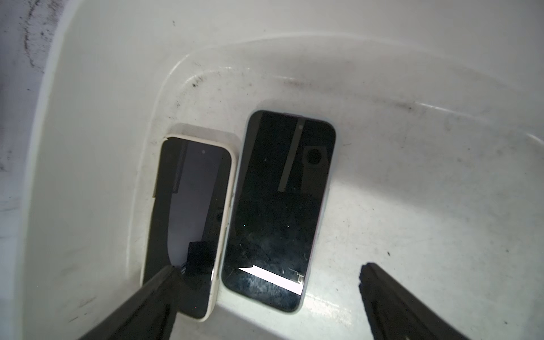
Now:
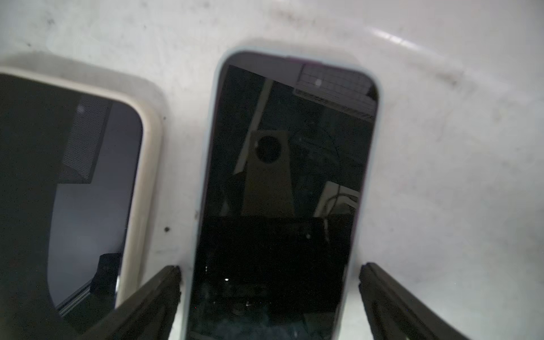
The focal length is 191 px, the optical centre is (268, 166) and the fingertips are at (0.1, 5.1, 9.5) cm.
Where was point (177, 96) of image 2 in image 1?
[236, 134]
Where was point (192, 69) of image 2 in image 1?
[244, 119]
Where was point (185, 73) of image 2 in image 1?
[240, 122]
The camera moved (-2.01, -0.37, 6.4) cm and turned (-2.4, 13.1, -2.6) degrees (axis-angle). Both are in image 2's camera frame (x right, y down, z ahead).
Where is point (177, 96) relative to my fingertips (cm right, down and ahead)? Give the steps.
Same point in image 1: (236, 134)
Lens distortion: small
Corrected for the turn = (236, 134) rotated by (2.4, -13.1, 2.6) degrees = (190, 121)
Shift in y = 121 - 96 = 25 px
Pixels from centre = 121 - 166 = -45 px
Depth = (focal length × move down - pixels from centre × move ahead) / shift = (191 × (-0.37) - (-45) × 6.4) / 25 = (-70.67 - (-288)) / 25 = 217.33 / 25 = 8.7 cm
Right of the camera ≈ -4.1 cm
Down from the camera ≈ -3.0 cm
From the fingertips = (right, down, depth) - fingertips = (-4.1, -3.0, 8.7) - (0.1, 5.1, 9.5) = (-4.2, -8.1, -0.8) cm
If I closed now, would that point be between the fingertips? no
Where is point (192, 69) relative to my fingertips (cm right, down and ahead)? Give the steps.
Same point in image 1: (244, 119)
Lens distortion: small
Corrected for the turn = (244, 119) rotated by (2.4, -13.1, 2.6) degrees = (199, 105)
Shift in y = 105 - 69 = 36 px
Pixels from centre = 105 - 166 = -61 px
Depth = (focal length × move down - pixels from centre × move ahead) / shift = (191 × (-0.37) - (-61) × 6.4) / 36 = (-70.67 - (-390.4)) / 36 = 319.73 / 36 = 8.9 cm
Right of the camera ≈ -3.5 cm
Down from the camera ≈ -4.2 cm
From the fingertips = (right, down, depth) - fingertips = (-3.5, -4.2, 8.9) - (0.1, 5.1, 9.5) = (-3.6, -9.3, -0.6) cm
If I closed now, would that point be between the fingertips? no
